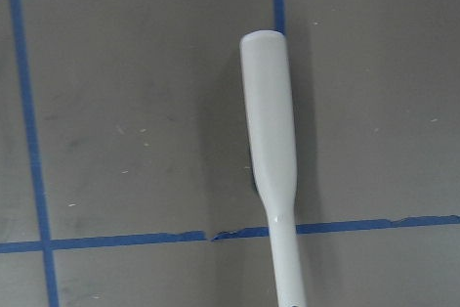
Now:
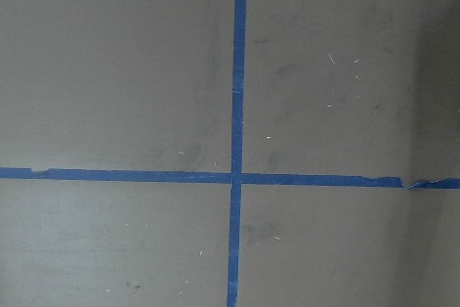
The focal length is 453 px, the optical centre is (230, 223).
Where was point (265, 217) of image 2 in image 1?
[80, 279]
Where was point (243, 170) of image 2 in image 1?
[52, 237]
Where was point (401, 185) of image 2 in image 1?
[204, 237]
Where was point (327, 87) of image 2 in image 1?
[120, 155]
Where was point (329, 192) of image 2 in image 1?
[138, 250]
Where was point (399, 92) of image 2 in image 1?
[188, 154]
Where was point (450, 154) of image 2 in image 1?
[244, 206]
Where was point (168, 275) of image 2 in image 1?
out of view
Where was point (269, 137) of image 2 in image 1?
[72, 204]
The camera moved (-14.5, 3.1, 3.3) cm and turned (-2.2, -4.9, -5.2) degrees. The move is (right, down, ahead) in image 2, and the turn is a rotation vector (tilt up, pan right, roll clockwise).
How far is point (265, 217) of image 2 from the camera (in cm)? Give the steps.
Match in image 1: (80, 279)
Lens distortion: small
With the camera's turn undone = (80, 279) rotated by (2.2, 4.9, 5.2) degrees = (119, 249)
Shift in x = 119 - 265 = -146 px
Pixels from centre = 119 - 230 = -111 px
Depth = (focal length * move right - pixels from centre * move ahead) / shift = (453 * (-14.5) - (-111) * 3.3) / (-146) = (-6568.5 - (-366.3)) / (-146) = -6202.2 / (-146) = 42.5 cm
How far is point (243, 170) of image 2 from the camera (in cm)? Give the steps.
Match in image 1: (52, 237)
Lens distortion: small
With the camera's turn undone = (52, 237) rotated by (2.2, 4.9, 5.2) degrees = (96, 205)
Shift in x = 96 - 243 = -147 px
Pixels from centre = 96 - 230 = -134 px
Depth = (focal length * move right - pixels from centre * move ahead) / shift = (453 * (-14.5) - (-134) * 3.3) / (-147) = (-6568.5 - (-442.2)) / (-147) = -6126.3 / (-147) = 41.7 cm
